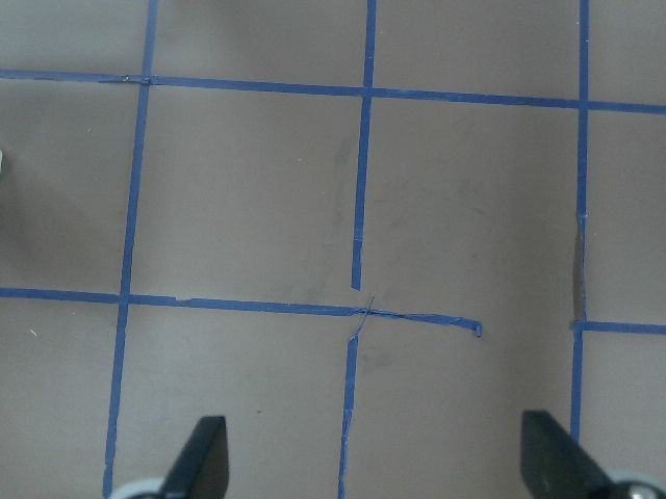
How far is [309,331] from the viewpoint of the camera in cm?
50.6

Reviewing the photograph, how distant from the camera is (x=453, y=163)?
0.519 meters

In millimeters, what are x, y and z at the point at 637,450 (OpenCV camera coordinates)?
(313, 206, 497)

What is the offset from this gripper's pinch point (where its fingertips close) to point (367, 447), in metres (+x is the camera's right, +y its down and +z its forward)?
(0.022, 0.144, 0.337)

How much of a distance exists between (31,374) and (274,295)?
0.266 m

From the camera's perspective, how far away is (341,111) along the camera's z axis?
20.58 inches

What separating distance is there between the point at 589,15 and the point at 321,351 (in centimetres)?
47.1

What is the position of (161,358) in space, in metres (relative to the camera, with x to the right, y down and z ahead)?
(-0.180, 0.111, 0.504)

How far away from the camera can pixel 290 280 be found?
510 mm

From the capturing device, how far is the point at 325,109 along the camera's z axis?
523 mm

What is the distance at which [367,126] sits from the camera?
52.2 cm

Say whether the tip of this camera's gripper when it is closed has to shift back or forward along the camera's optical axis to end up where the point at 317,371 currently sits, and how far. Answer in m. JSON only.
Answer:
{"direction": "forward", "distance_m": 0.343}

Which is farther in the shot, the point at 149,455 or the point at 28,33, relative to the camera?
the point at 28,33

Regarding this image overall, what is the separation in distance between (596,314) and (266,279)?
1.145 feet

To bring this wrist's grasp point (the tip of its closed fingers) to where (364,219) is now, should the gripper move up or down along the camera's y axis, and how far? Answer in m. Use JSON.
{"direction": "up", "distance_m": 0.092}

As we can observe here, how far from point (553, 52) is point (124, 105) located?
0.470 metres

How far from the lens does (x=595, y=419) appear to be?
499 mm

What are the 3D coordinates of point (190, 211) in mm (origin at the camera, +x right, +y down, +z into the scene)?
(-153, -43, 515)

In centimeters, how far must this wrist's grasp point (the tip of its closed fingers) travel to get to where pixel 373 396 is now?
35.4

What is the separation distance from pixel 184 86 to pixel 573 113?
16.65 inches

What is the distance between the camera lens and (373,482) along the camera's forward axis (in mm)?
495

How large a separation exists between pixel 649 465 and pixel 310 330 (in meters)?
0.378

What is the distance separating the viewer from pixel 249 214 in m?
0.515
